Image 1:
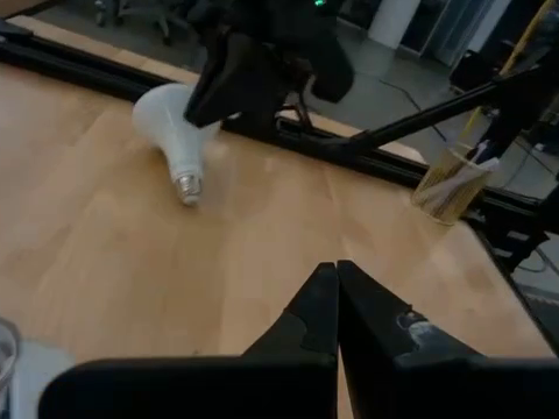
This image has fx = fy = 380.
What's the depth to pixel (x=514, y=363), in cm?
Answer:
3.5cm from the camera.
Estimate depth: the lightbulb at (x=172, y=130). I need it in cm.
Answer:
Roughly 38.9cm from the viewpoint.
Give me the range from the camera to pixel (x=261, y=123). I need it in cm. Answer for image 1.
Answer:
Around 53.6cm.
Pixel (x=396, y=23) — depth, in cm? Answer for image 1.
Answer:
Around 511.1cm.
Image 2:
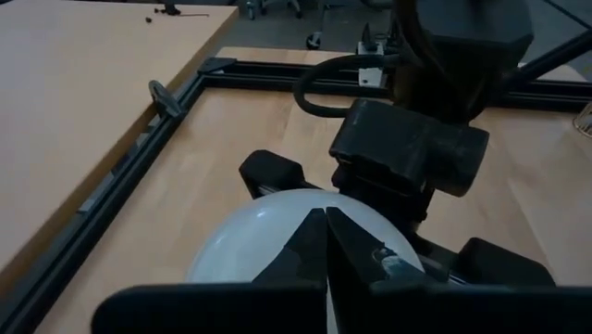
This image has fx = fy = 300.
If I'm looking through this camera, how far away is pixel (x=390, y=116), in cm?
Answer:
I'd say 14.9cm.
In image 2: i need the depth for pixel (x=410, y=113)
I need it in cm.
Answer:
I'd estimate 14.8cm.
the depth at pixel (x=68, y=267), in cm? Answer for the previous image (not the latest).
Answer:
Its depth is about 28.7cm.
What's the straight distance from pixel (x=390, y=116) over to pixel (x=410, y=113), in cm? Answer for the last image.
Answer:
1.0cm
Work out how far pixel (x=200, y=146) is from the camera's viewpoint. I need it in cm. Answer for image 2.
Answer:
Looks like 43.2cm.
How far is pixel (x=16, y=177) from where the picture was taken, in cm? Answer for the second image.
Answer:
I'd say 38.6cm.
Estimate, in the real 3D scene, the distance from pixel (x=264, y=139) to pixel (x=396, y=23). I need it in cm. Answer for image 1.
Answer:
It comes to 543.1cm.
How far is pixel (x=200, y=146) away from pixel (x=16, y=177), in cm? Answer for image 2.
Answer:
My estimate is 23.5cm.
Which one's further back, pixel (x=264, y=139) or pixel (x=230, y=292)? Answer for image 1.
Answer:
I think pixel (x=264, y=139).
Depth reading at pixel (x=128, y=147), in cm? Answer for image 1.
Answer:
Looks like 43.2cm.
